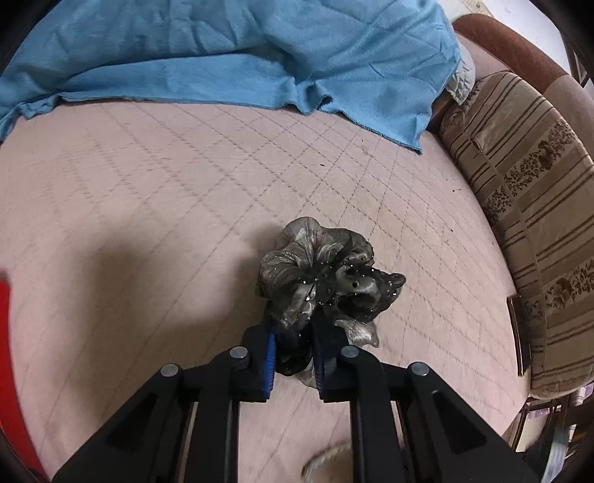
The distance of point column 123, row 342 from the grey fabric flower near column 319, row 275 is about 12.8 cm.
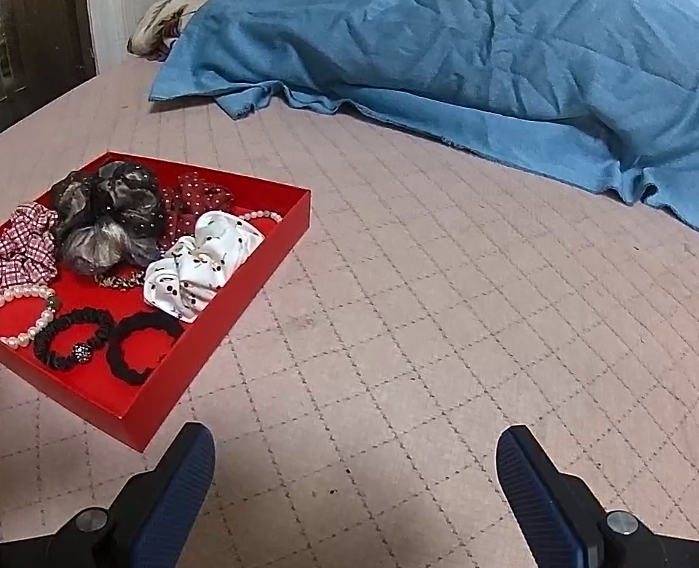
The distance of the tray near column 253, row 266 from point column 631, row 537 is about 26.7 cm.
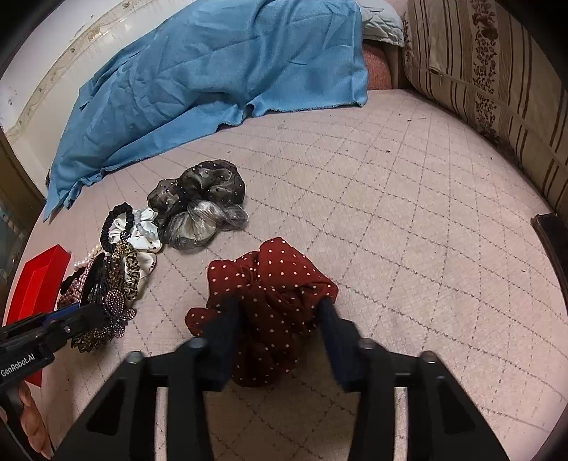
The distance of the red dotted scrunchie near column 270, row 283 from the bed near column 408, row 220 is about 12.6 cm.
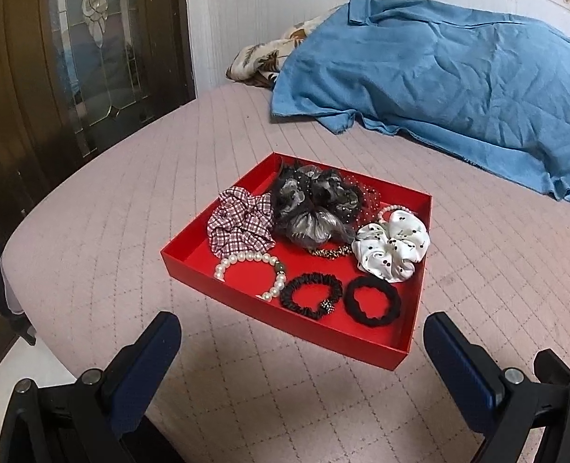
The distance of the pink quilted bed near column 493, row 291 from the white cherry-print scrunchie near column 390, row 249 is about 14.6 cm.
